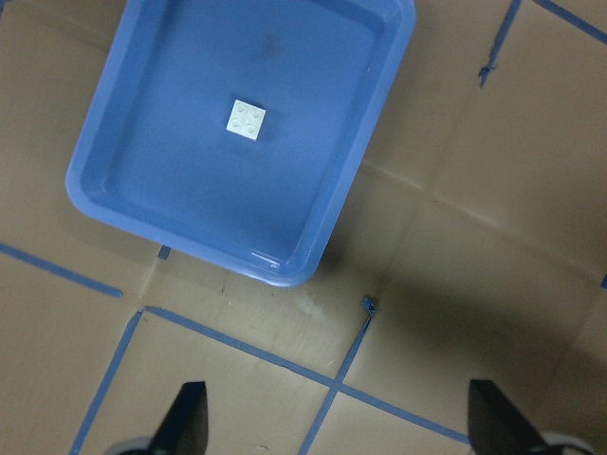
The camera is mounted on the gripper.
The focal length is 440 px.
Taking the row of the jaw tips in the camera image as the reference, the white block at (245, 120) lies above it.
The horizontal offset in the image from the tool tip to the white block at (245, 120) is 8 cm to the left.
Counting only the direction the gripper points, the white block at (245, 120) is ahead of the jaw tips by 32 cm.
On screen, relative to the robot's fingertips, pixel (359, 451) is lower.
